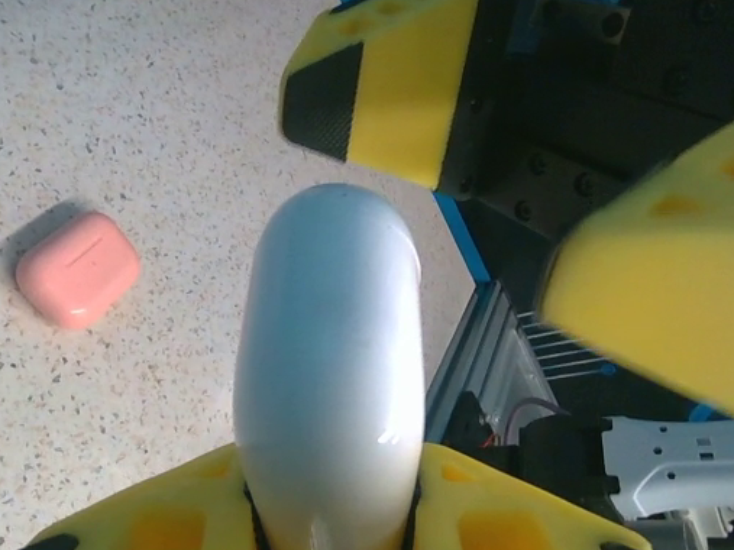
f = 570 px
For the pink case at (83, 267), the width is 56 mm.
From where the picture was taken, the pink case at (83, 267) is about 271 mm away.
